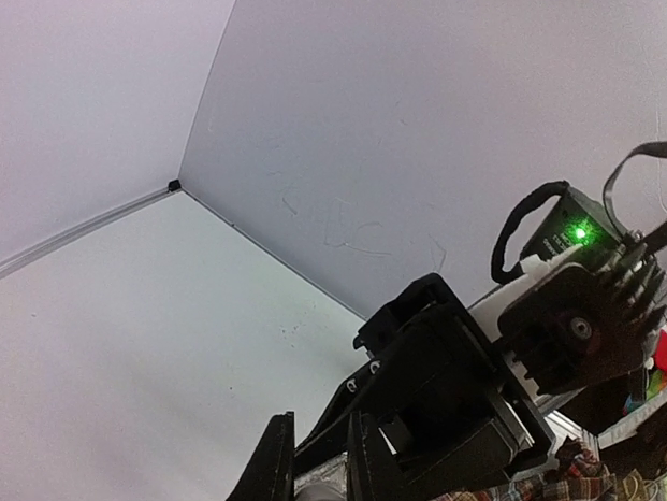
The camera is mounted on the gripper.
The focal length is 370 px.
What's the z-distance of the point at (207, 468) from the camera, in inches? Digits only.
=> 15.9
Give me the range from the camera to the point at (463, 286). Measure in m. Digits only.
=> 0.690
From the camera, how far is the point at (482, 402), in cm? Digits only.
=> 12.7
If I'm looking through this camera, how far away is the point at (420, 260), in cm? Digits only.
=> 70.5
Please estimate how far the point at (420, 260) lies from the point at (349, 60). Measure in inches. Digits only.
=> 15.8
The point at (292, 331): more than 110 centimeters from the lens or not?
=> No.
